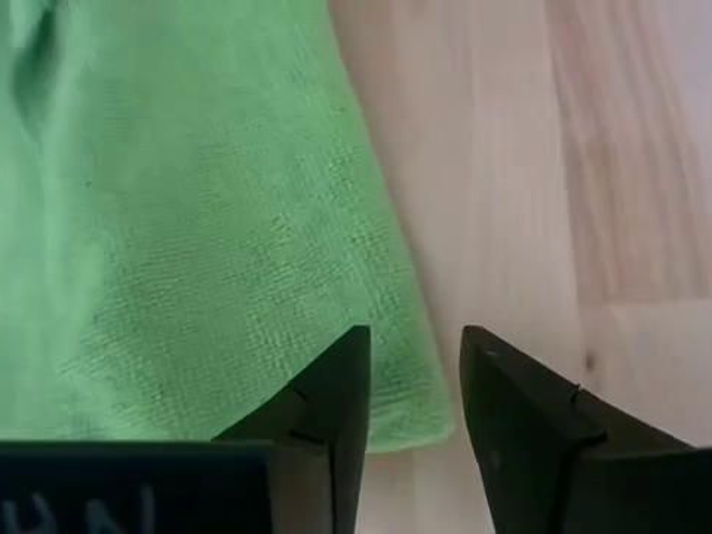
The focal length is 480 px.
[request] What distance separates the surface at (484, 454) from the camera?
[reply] Roughly 8.7 centimetres.
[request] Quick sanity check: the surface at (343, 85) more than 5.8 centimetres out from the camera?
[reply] Yes.
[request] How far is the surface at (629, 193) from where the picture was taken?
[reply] Roughly 12.8 centimetres.
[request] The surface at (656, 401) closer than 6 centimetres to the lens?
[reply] No.
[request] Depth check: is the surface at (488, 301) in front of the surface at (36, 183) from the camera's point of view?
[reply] Yes.
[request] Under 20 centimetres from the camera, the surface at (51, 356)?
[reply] Yes.
